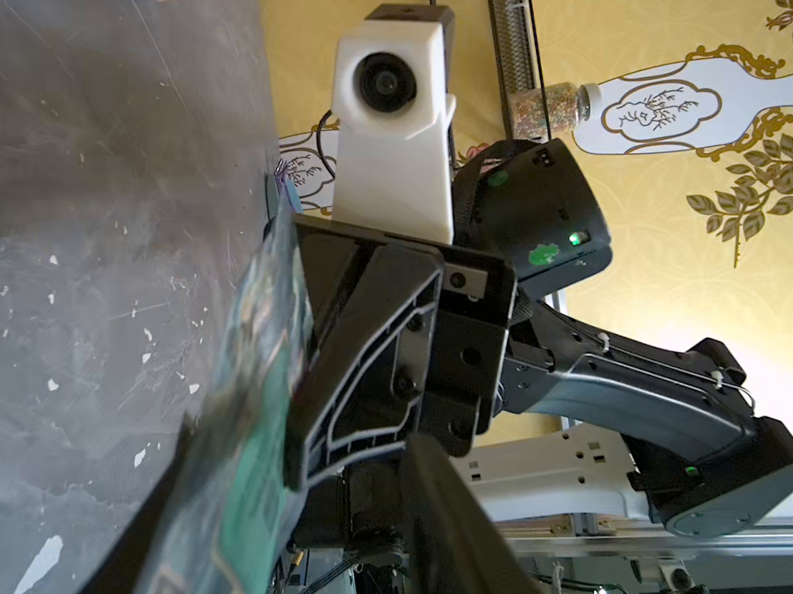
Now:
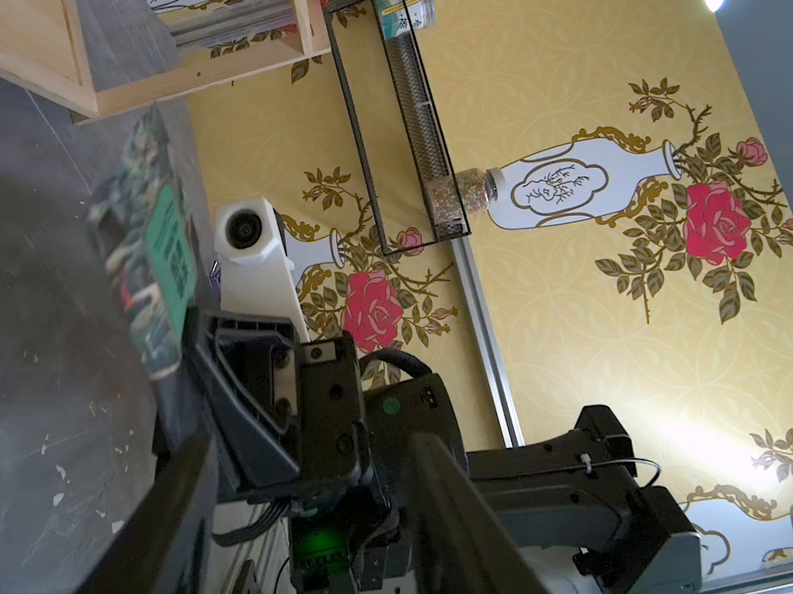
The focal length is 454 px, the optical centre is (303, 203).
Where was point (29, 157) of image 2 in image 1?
[114, 30]
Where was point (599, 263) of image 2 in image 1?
[691, 198]
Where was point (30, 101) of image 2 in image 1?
out of view
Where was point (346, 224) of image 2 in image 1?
hidden
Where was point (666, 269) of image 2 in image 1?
[770, 212]
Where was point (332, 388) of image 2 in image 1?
moved
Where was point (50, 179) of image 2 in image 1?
[133, 55]
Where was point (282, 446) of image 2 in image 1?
moved
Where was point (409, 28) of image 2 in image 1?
out of view
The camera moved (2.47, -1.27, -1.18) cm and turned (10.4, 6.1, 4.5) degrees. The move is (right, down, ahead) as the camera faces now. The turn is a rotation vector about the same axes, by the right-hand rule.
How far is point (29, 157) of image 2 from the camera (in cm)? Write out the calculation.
Same point in image 1: (114, 30)
Lens distortion: small, but non-square pixels can throw off triangulation
Depth by eye ≈ 32.1 cm
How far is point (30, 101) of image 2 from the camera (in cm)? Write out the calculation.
Same point in image 1: out of view, so can't triangulate
Depth by eye ≈ 33.6 cm
